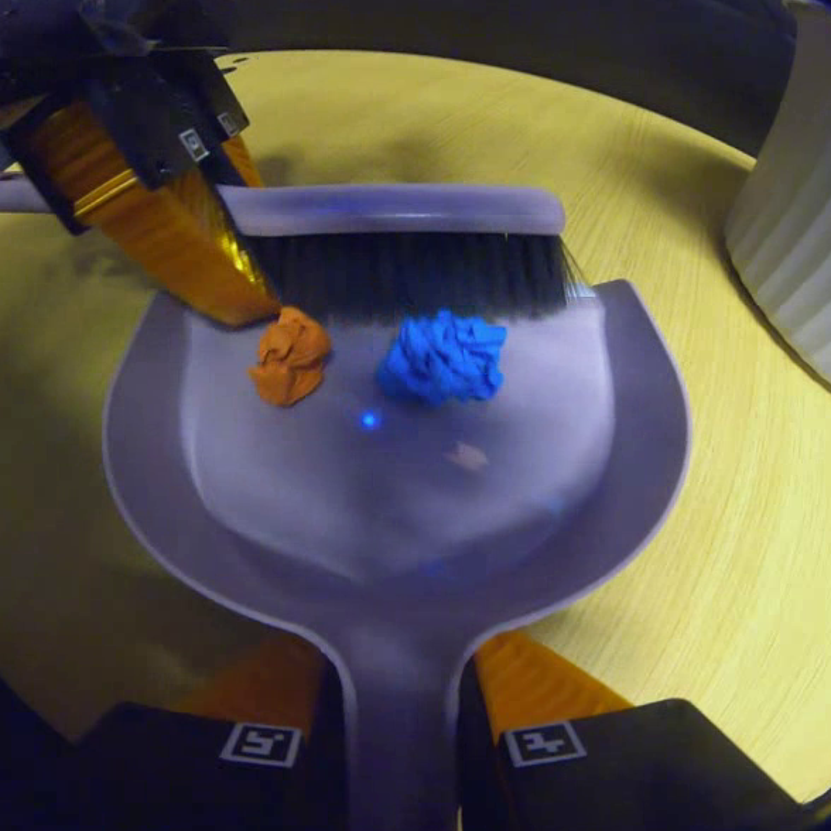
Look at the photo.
Give me the width of the blue scrap, please. Answer: ~4cm.
Say the depth of the blue scrap. Answer: ~16cm.
